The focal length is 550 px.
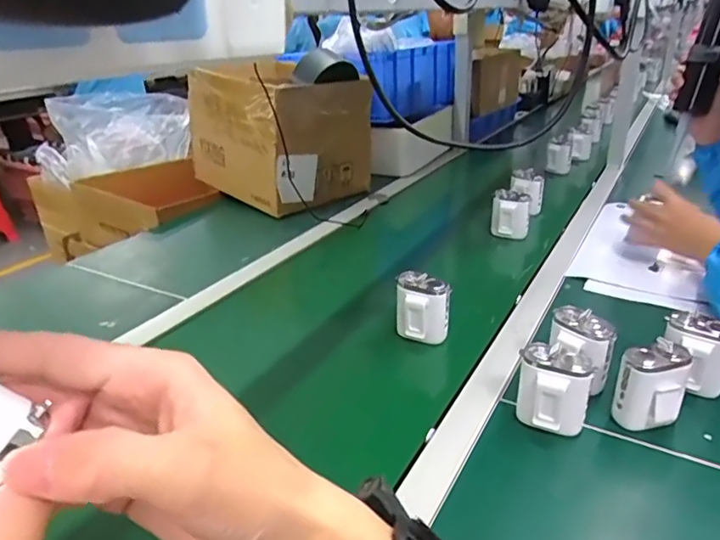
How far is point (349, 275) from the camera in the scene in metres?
1.20

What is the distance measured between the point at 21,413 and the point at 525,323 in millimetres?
644

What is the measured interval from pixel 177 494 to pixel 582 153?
1.51 m

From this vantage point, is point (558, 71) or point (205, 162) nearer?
point (205, 162)

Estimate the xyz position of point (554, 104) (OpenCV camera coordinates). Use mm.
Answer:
(820, -701, 2287)

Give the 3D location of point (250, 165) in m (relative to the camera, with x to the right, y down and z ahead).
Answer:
(-0.229, -0.221, 1.161)

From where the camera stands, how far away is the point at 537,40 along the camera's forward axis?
2.46m

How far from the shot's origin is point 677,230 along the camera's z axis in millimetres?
840

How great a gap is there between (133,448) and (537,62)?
236.2cm

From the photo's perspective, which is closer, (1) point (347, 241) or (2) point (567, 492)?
(2) point (567, 492)

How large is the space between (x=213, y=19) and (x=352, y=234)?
1.00 metres

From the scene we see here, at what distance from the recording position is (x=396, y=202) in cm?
125.3

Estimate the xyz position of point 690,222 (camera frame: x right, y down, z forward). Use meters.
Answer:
(0.519, -0.076, 0.843)

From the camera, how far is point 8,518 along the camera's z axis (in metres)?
0.17

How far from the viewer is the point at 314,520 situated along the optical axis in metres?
0.22

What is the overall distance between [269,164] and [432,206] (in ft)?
1.29

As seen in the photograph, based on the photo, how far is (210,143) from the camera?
4.087 feet

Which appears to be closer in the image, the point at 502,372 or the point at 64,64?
the point at 64,64

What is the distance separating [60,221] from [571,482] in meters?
1.44

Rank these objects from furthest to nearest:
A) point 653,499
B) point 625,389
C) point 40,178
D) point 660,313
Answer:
point 40,178
point 660,313
point 625,389
point 653,499

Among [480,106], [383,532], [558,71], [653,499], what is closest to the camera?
[383,532]

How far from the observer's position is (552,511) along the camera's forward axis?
0.47m

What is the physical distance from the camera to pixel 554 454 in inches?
21.32
